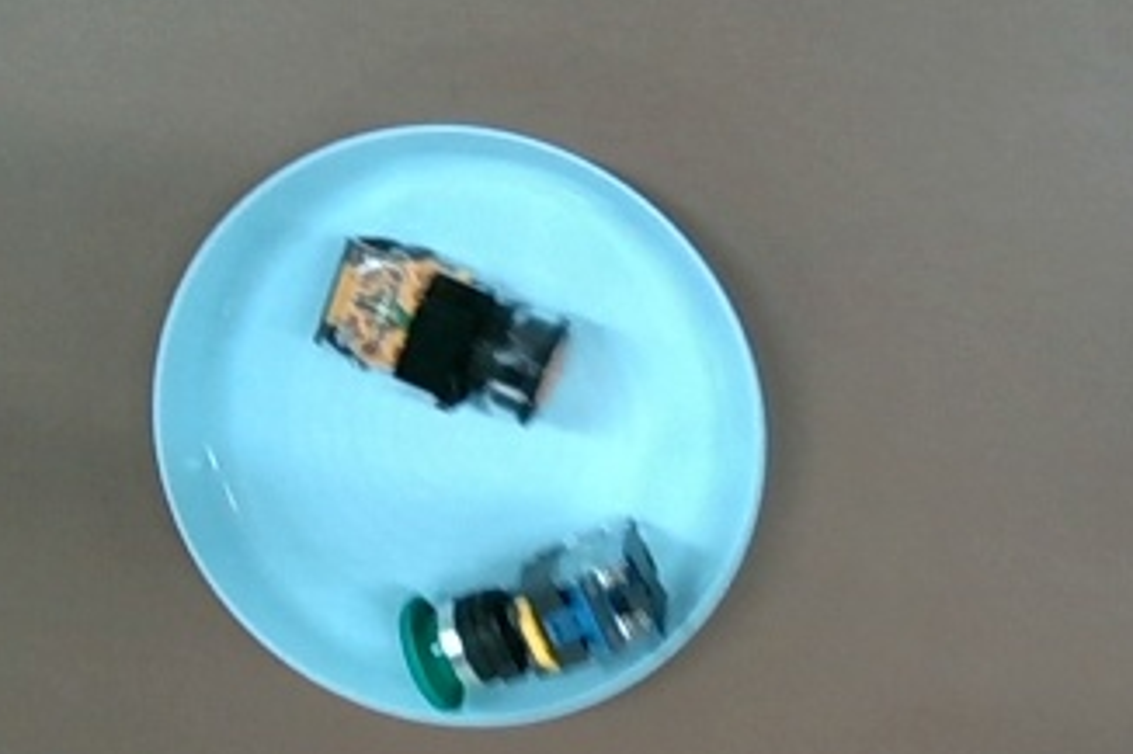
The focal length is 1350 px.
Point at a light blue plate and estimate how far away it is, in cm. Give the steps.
Pixel: (331, 495)
Opposite edges: (154, 425), (762, 425)
Span in pixels = 762 − 154 = 608 px
Real span ≈ 18.6 cm
Depth = focal length × real span / span in pixels = 1350 × 18.6 / 608 = 41.3 cm
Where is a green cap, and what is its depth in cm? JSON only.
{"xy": [422, 634], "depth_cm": 41.7}
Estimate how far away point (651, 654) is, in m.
0.424
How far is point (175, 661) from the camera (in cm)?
45.4
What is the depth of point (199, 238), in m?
0.412
